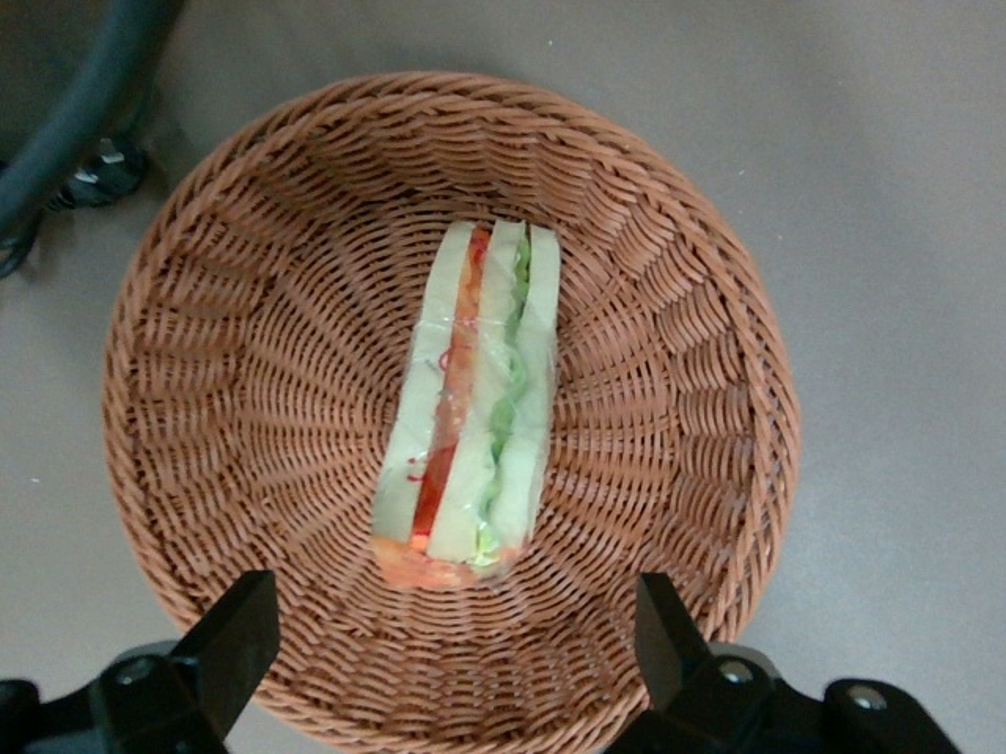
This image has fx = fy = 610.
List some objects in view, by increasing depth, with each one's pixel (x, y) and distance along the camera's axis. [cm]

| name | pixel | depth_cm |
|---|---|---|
| wrapped sandwich | [461, 481] | 18.3 |
| brown wicker basket | [257, 346] | 30.1 |

